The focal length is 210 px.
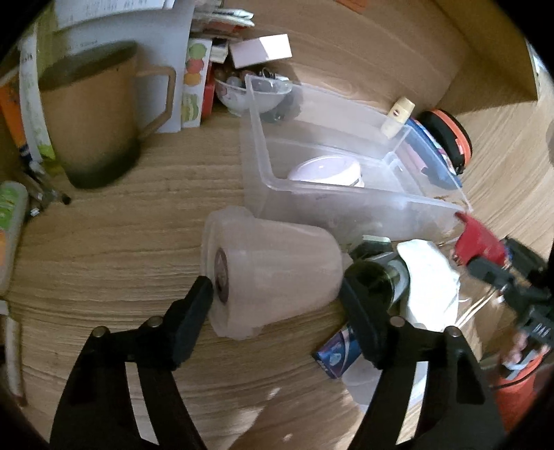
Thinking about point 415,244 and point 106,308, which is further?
point 415,244

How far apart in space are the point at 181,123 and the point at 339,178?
0.188 m

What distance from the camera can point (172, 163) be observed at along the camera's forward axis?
182 millimetres

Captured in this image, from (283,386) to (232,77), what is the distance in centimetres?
29.3

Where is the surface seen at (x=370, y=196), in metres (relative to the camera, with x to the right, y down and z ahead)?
(0.056, -0.016, 0.119)

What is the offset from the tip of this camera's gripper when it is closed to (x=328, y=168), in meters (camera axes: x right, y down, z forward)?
(0.039, -0.076, 0.022)

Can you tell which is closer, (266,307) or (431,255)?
(266,307)

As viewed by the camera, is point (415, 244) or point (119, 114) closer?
point (119, 114)

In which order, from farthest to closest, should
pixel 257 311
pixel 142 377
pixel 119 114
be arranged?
pixel 119 114 > pixel 257 311 > pixel 142 377

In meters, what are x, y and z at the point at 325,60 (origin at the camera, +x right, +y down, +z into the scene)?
(0.082, -0.272, 0.271)

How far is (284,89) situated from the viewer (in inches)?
7.70

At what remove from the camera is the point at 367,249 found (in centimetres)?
16.9

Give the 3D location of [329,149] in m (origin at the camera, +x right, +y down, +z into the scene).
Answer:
(0.072, -0.101, 0.273)

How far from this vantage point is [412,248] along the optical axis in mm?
144

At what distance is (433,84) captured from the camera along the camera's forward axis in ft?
1.030

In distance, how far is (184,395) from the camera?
0.087m

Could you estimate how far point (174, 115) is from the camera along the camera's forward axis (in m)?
0.192

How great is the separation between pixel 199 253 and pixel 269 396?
4.29 inches

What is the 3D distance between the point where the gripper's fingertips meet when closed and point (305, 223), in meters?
0.040

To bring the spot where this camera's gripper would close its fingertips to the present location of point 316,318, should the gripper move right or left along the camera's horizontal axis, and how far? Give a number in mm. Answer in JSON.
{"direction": "right", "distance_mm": 29}

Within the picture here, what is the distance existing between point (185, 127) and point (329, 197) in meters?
0.198

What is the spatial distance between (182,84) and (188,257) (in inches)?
6.64

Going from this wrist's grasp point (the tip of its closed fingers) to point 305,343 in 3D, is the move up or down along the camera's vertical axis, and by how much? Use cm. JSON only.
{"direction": "down", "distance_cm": 4.7}

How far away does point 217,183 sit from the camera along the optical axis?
0.605ft

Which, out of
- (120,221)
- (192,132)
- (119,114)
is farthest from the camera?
(192,132)

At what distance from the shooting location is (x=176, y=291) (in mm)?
123

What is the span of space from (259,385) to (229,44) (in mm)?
316
